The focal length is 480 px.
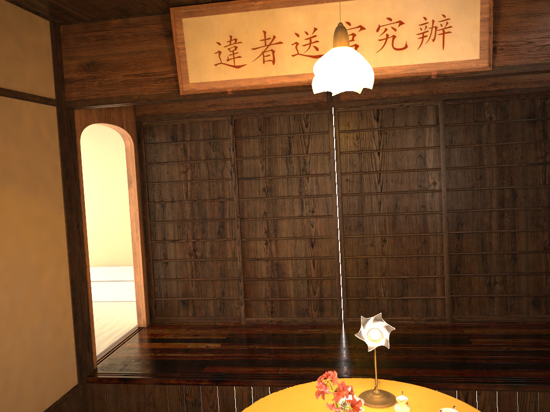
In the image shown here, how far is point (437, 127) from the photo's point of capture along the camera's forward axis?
4.20 metres

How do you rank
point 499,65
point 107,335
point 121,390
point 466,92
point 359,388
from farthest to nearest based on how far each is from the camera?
point 107,335
point 466,92
point 121,390
point 499,65
point 359,388

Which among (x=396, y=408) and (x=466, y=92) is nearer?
(x=396, y=408)

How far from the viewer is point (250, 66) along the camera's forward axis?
3193 millimetres

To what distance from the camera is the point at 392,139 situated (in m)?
4.26

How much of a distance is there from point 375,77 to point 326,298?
7.20ft

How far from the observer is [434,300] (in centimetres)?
429

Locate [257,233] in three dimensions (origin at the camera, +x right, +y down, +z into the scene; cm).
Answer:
(-17, 39, 451)

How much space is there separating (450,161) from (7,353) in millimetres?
3660

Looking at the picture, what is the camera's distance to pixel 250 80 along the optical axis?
3.21m

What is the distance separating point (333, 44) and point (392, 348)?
267 cm

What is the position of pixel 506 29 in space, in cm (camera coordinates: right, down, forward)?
(145, -102, 297)

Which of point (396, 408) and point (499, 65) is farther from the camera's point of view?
point (499, 65)

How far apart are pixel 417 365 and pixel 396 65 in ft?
6.98

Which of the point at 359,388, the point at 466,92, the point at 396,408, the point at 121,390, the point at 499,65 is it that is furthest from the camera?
the point at 466,92

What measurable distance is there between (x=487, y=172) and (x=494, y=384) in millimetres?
1854

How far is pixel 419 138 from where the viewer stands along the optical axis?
4.23 metres

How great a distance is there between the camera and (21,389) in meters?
2.88

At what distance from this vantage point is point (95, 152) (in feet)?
25.6

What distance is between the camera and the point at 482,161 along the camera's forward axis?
4.20 meters

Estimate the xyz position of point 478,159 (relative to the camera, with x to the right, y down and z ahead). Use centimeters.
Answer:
(180, -29, 421)

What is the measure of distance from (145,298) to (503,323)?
3.32 metres

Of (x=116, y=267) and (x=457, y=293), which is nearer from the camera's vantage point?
(x=457, y=293)
